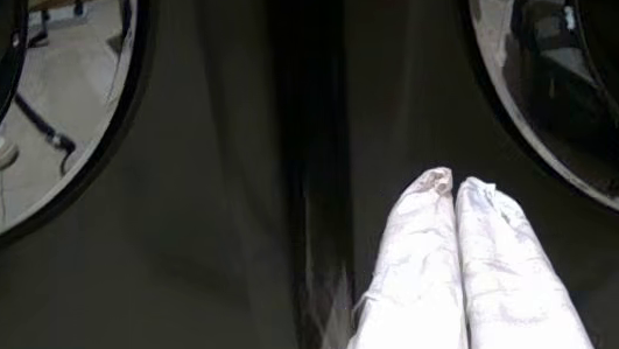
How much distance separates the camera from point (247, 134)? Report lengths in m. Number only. 0.58
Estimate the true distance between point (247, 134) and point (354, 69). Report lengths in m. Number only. 0.10
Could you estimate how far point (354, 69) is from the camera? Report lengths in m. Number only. 0.54
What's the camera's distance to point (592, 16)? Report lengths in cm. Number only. 48
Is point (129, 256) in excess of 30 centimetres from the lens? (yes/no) yes
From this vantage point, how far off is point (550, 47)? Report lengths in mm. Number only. 494
